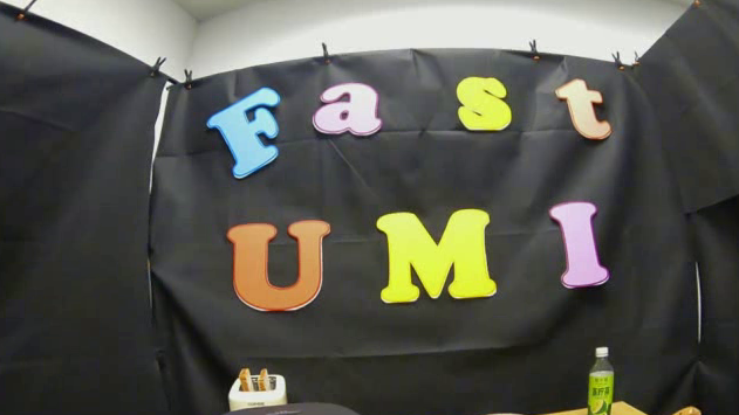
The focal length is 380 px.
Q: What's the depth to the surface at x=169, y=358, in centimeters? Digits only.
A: 102.5
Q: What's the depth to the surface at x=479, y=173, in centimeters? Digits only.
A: 117.7
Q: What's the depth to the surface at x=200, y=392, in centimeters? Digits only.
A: 98.1
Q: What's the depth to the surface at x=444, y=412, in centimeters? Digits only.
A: 95.6
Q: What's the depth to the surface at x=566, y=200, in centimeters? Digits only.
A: 107.9
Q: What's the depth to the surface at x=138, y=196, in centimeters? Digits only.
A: 113.2
